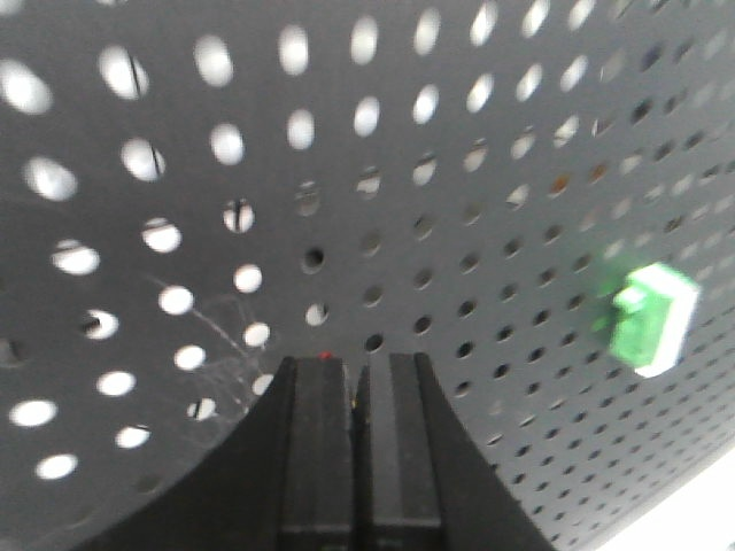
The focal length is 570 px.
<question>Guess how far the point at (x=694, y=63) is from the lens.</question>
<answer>About 7.1 inches</answer>
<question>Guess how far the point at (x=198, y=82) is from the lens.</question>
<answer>About 4.4 inches</answer>
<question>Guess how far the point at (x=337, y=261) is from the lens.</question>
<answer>About 5.6 inches</answer>
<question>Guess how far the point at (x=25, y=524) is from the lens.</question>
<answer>About 5.1 inches</answer>
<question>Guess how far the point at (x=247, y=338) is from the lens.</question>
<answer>About 5.5 inches</answer>
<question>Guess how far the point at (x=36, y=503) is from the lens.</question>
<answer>About 5.1 inches</answer>
